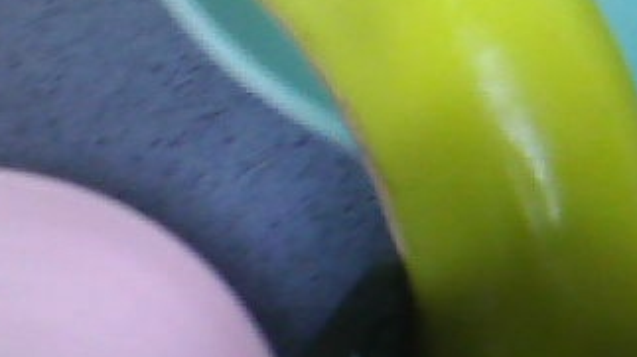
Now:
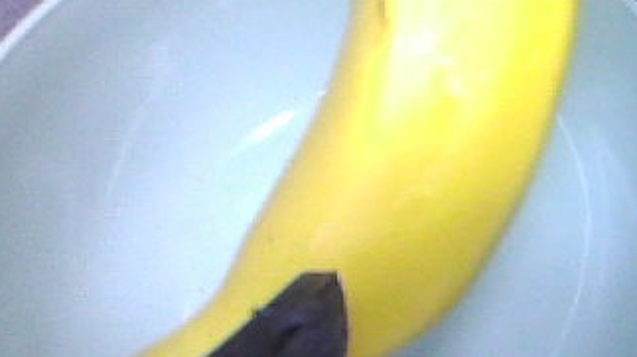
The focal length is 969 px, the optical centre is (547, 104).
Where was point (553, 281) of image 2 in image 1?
out of view
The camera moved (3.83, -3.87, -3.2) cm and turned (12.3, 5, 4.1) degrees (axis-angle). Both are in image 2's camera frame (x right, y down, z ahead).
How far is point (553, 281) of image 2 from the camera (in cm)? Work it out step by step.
Match in image 1: out of view, so can't triangulate
Depth ≈ 31.4 cm
